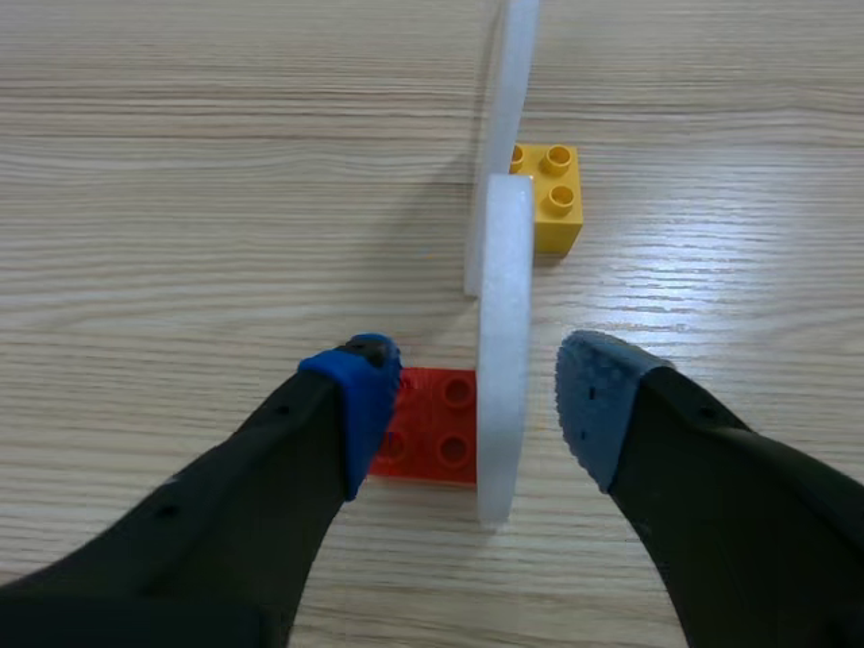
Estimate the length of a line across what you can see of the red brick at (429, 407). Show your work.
True size ≈ 3.3 cm
Edges: (422, 480), (434, 368)
Size in the image = √((434 - 422)² + (480 - 368)²) = 113 px
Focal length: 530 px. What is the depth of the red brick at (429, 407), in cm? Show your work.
Depth = focal length × true size / size in the image = 530 × 3.3 / 113 = 15.5 cm
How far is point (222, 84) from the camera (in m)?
0.235
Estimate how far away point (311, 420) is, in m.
0.099
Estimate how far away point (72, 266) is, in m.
0.205
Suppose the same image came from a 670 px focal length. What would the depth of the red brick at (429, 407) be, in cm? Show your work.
Depth = focal length × true size / size in the image = 670 × 3.3 / 113 = 19.6 cm
